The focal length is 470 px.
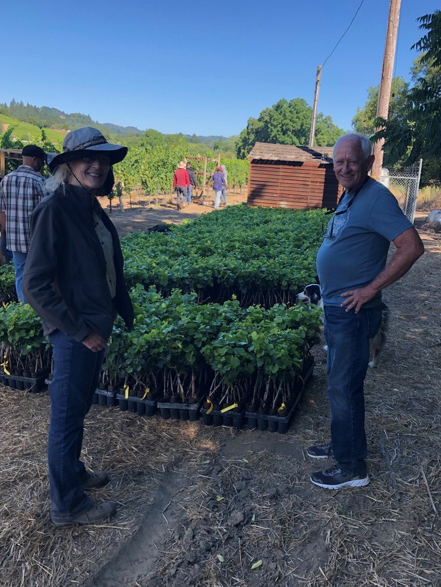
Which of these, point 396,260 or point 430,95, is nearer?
point 396,260

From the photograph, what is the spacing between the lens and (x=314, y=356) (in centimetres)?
578

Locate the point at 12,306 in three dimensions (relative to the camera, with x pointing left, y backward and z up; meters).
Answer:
(2.17, -4.89, -0.14)

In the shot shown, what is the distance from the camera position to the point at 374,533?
111 inches

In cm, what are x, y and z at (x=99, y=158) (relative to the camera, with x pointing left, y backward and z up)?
(66, -258, 74)

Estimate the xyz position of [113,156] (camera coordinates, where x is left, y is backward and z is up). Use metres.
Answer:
(0.60, -2.66, 0.78)

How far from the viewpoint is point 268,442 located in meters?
3.86

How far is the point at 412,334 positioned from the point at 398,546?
14.6 ft

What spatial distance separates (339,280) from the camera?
2.94 m

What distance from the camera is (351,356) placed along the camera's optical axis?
9.63ft

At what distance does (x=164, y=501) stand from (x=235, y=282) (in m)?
4.48

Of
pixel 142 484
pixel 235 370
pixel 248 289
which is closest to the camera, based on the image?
pixel 142 484

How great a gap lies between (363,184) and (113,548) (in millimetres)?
2641

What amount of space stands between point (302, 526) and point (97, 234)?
7.19 ft

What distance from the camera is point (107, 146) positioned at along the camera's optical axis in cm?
258

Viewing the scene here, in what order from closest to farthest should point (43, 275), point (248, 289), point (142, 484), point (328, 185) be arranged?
point (43, 275)
point (142, 484)
point (248, 289)
point (328, 185)

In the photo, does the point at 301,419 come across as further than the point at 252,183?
No

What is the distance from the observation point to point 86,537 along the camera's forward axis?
2781 mm

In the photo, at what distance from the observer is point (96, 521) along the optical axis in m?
2.87

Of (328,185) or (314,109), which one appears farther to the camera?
(314,109)

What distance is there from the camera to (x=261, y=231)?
10.9 metres

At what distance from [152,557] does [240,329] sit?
2.05 meters

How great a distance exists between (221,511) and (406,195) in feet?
66.1
